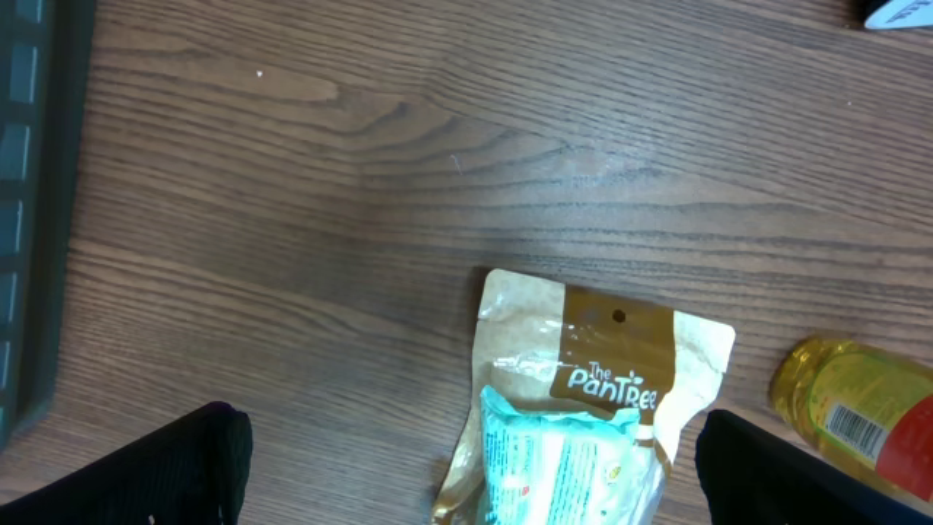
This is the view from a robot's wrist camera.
Which of the bottle at (x=850, y=391) or the packet at (x=580, y=350) would a right-to-left scan of the image pass over first?
the bottle
With pixel x increasing to the right, is the image centre's x minus the bottle at (x=850, y=391)'s x-coordinate positive or negative?
negative
